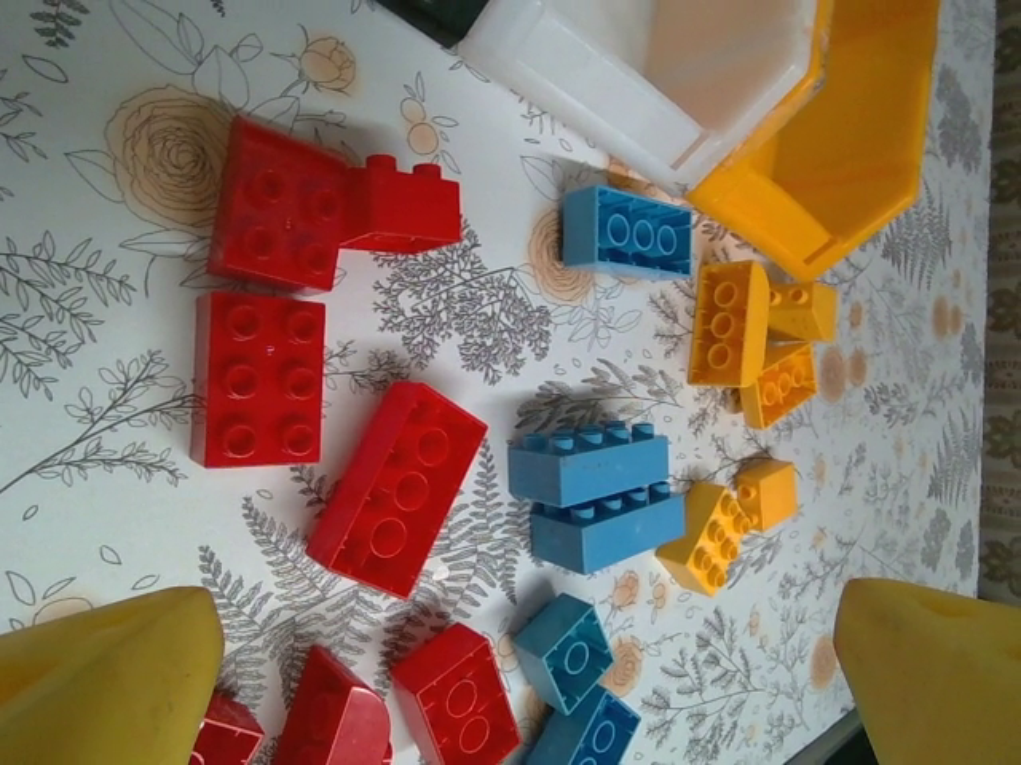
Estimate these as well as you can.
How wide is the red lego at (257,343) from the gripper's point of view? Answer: 3.3 centimeters
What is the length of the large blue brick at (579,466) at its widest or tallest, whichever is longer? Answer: 6.9 centimeters
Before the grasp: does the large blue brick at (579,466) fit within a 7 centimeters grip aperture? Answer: Yes
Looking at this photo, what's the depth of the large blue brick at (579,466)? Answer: 23.5 centimeters
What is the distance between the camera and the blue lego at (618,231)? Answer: 26.4 centimeters
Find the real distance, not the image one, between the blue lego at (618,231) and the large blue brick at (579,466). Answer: 10.2 centimeters
